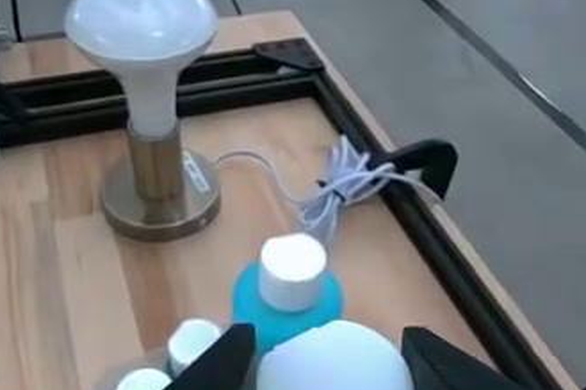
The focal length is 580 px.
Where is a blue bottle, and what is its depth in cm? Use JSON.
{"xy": [285, 291], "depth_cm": 23.9}
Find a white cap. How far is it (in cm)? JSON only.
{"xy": [294, 255], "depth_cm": 24.3}
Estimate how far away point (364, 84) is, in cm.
210.2
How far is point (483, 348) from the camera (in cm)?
41.4
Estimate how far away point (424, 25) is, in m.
2.419
